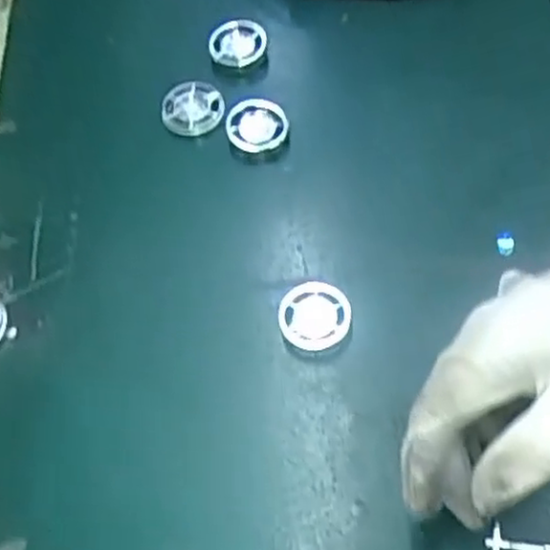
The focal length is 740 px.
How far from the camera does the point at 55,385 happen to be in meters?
0.411

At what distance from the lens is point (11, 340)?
1.410 ft

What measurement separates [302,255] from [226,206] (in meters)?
0.060

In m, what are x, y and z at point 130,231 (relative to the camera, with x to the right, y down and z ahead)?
(-0.086, -0.025, 0.461)

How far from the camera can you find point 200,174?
480 millimetres

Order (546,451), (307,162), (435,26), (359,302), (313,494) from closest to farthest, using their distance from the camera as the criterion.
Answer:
(546,451)
(313,494)
(359,302)
(307,162)
(435,26)

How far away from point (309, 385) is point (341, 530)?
0.078 m

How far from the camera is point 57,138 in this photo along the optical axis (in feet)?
1.651

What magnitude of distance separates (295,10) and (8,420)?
0.363 meters

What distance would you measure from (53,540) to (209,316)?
0.467 ft

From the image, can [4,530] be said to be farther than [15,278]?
No

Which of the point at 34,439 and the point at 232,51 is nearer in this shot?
the point at 34,439

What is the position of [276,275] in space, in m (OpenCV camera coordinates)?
(0.002, 0.001, 0.438)

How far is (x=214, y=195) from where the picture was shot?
47.1 cm

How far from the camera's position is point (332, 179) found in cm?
47.8

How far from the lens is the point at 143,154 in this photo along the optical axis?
487 mm

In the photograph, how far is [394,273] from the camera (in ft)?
1.450

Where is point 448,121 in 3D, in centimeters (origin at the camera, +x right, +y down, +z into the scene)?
(11.9, -10.5, 50.3)

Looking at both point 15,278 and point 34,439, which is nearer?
point 34,439

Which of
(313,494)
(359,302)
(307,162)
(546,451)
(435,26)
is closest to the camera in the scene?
(546,451)

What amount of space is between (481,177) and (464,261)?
0.234ft

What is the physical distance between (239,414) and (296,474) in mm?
47

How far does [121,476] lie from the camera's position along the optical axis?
38.6 cm
